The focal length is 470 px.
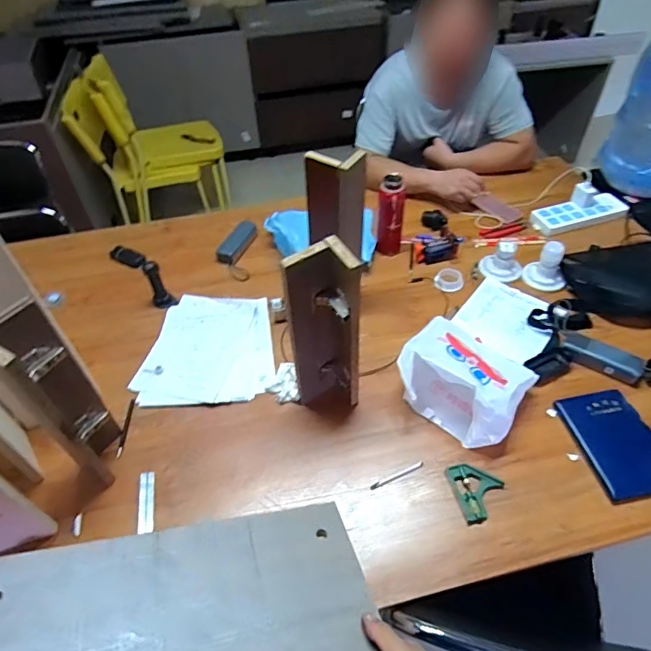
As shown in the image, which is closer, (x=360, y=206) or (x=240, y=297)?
(x=360, y=206)

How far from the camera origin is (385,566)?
78.9 cm

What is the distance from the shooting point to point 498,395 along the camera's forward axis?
0.87 metres

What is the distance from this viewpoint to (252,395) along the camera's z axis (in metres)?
1.02

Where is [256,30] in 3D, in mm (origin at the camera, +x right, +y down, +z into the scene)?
(-367, -1574, 2522)

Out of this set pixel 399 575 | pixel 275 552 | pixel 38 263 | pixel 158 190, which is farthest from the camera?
pixel 158 190

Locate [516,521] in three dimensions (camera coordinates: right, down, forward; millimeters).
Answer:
(333, 343, 827)

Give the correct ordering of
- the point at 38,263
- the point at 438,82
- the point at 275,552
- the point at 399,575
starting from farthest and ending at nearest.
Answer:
the point at 438,82 → the point at 38,263 → the point at 399,575 → the point at 275,552

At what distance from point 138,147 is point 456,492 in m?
2.05

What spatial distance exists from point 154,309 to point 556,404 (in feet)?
3.15

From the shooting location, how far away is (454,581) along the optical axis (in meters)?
0.77

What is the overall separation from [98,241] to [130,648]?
117.6cm

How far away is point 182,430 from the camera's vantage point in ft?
3.17

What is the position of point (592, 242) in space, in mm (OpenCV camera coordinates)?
(733, -228, 1301)

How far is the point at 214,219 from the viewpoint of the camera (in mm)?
1491

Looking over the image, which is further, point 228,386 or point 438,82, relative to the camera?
point 438,82

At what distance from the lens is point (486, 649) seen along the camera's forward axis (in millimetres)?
716

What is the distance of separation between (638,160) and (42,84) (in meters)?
2.36

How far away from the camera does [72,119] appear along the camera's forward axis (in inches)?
78.52

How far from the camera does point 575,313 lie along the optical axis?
113.8cm

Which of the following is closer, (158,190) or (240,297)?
(240,297)

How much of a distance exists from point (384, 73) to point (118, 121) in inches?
49.75

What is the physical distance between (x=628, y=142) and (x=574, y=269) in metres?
0.47
